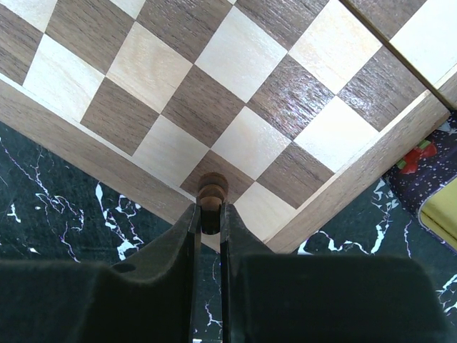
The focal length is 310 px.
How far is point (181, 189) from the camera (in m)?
0.175
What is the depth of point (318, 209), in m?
0.177
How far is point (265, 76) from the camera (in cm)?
14.3
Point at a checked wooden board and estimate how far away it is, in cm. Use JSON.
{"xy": [260, 91], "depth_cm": 14.6}
